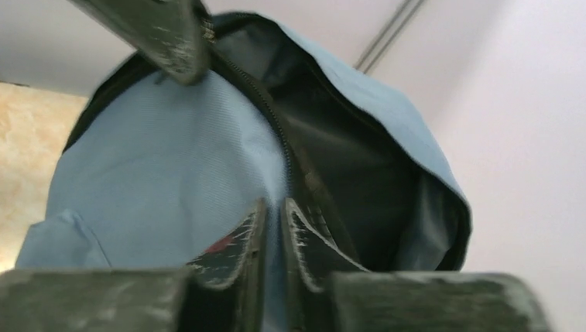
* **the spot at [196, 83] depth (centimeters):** 16.2
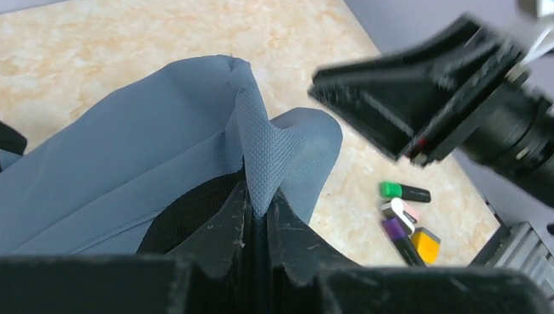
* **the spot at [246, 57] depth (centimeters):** 62.9
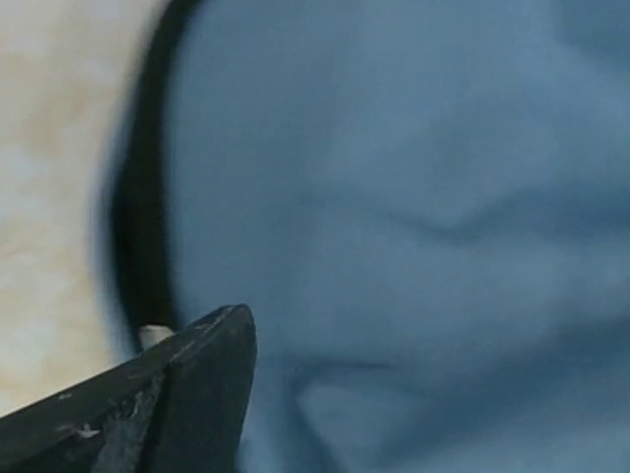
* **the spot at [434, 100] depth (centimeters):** 27.2
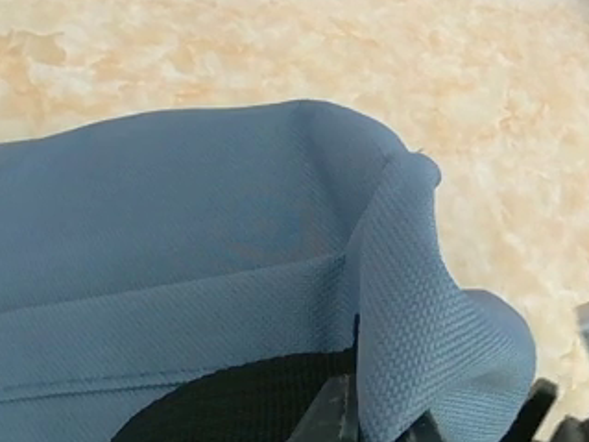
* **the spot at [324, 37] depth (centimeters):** 70.4
